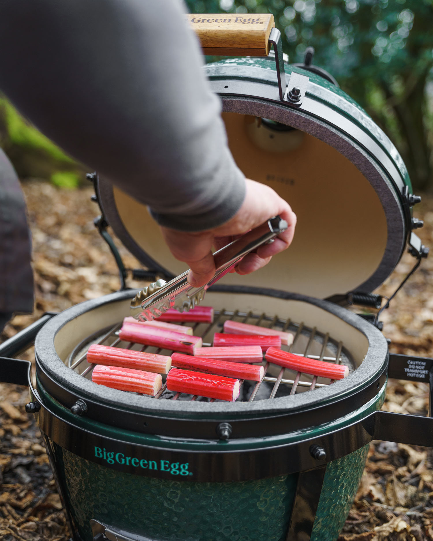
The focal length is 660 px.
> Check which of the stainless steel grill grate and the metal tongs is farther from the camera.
the stainless steel grill grate
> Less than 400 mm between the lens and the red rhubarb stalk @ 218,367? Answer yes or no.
no
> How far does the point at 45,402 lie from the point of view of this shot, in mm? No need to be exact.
529 mm
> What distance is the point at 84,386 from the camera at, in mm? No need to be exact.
499 mm
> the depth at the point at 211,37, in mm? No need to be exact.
543 mm
